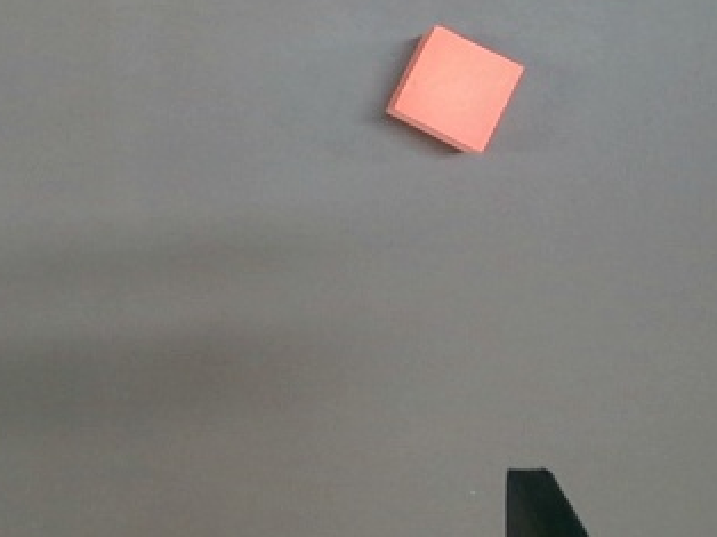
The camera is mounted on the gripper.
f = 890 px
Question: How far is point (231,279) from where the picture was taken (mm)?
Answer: 617 mm

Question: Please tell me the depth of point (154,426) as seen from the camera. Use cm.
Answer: 63.0 cm

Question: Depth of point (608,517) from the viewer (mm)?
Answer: 656 mm

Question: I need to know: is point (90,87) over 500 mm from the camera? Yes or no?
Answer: Yes

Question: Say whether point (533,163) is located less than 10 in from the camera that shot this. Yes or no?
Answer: No

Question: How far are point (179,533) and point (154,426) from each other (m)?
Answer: 0.079 m

